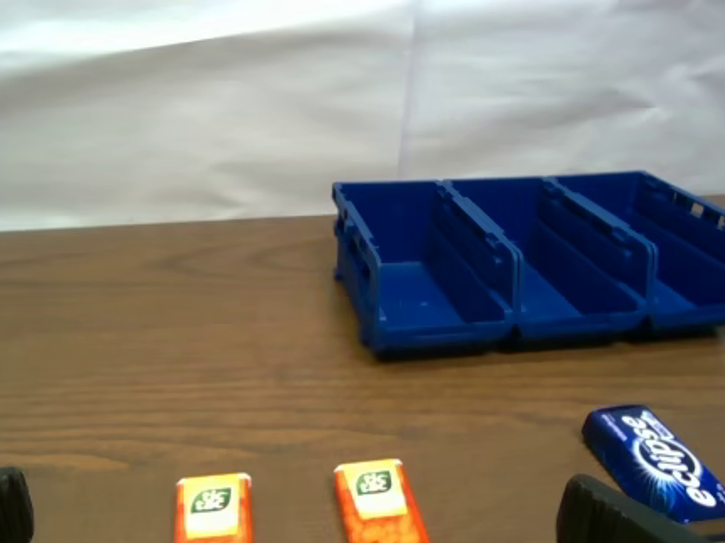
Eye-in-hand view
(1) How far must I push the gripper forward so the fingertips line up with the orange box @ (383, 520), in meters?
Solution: Looks like 0.126 m.
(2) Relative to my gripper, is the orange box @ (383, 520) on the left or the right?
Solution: right
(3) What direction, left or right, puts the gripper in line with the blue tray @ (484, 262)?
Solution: Hmm, right.
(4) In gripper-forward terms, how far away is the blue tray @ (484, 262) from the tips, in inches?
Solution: Roughly 12.3 in ahead of the tips.
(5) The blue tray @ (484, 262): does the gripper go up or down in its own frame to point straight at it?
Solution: In gripper coordinates, the vertical direction toward the blue tray @ (484, 262) is down.
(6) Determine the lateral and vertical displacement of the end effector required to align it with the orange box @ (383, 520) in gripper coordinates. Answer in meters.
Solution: The gripper should go 0.041 m to the right and 0.142 m down.
